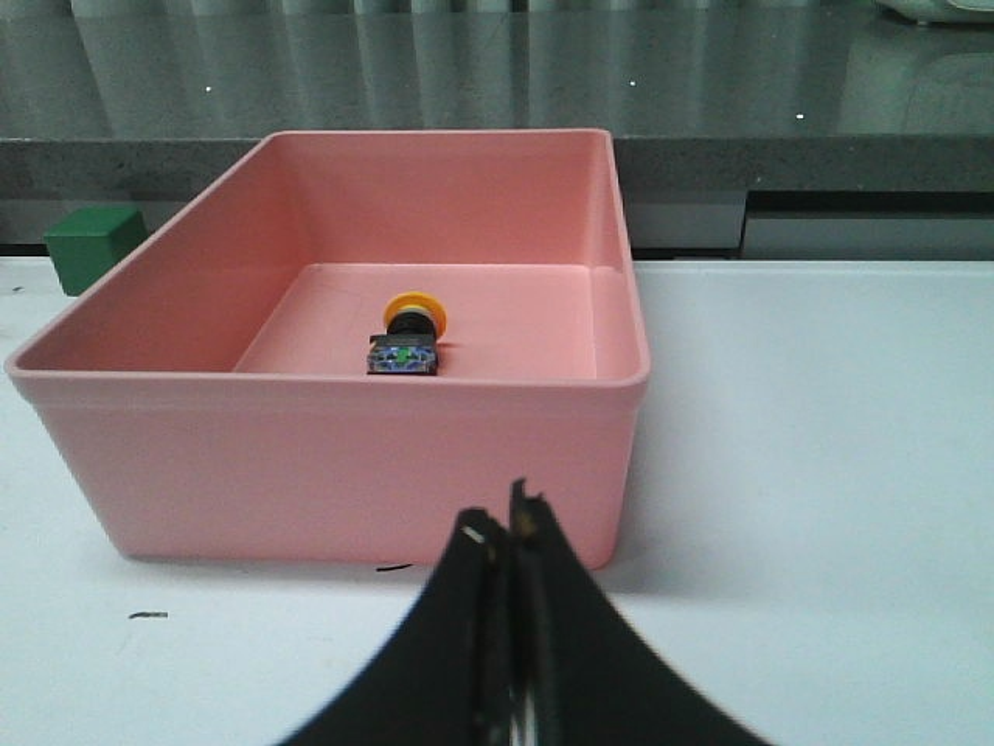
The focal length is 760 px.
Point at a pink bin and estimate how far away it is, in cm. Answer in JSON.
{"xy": [344, 449], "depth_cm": 28.8}
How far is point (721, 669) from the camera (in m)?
0.282
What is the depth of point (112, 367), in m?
0.344
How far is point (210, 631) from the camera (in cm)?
30.5
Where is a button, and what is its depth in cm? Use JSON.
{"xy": [407, 338], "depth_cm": 42.8}
